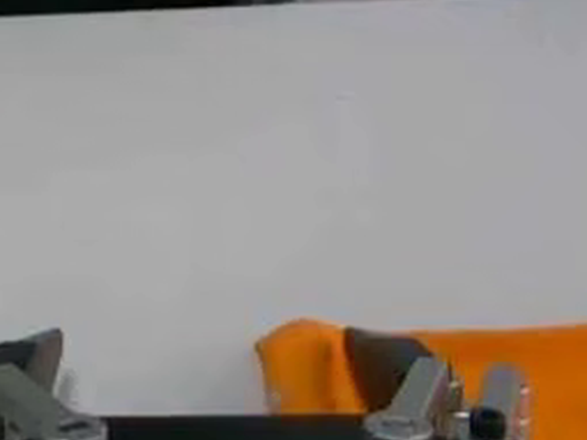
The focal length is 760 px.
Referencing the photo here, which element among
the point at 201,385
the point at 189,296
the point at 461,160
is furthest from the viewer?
the point at 461,160

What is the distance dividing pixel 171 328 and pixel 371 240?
8.6 cm

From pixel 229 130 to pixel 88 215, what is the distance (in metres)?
0.086

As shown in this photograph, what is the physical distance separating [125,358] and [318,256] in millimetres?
83

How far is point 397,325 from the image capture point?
0.260 m

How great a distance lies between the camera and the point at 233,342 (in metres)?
0.248

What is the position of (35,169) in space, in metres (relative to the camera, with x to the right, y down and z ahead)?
(-0.112, -0.022, 0.318)

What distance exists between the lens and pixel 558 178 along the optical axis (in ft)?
1.099

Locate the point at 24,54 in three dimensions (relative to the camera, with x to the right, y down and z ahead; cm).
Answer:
(-15.2, -9.3, 40.7)

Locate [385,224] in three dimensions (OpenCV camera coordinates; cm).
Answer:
(3.4, 0.1, 30.2)

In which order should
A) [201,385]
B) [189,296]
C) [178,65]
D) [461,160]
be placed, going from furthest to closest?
[178,65] > [461,160] > [189,296] > [201,385]

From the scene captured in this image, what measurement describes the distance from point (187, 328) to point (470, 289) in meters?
0.099

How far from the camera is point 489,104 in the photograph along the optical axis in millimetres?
383

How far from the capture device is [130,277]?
0.269 meters

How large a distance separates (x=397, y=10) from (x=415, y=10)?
0.011 metres

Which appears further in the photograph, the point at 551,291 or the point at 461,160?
the point at 461,160

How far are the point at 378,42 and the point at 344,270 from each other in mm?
195

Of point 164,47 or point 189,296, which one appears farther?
point 164,47

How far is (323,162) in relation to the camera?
335mm

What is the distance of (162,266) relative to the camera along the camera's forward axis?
275 millimetres

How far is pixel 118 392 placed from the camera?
8.99 inches

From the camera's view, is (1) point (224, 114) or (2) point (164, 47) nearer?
(1) point (224, 114)

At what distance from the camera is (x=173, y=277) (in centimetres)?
27.1
